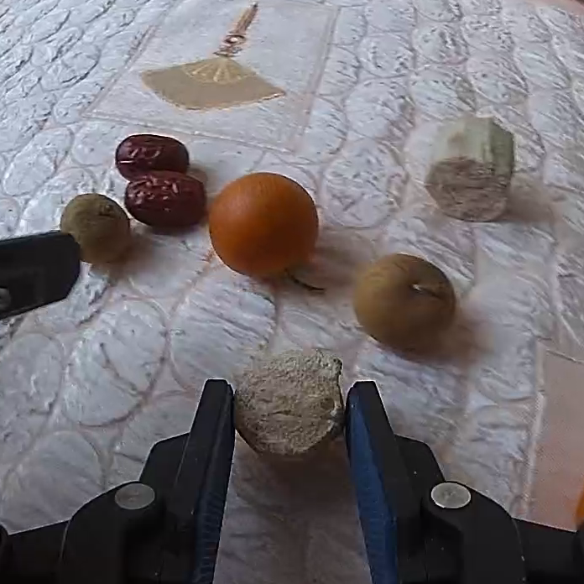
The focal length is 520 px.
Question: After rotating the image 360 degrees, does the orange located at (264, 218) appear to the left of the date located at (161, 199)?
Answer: no

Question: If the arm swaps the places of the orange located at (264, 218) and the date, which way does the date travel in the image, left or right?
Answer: right

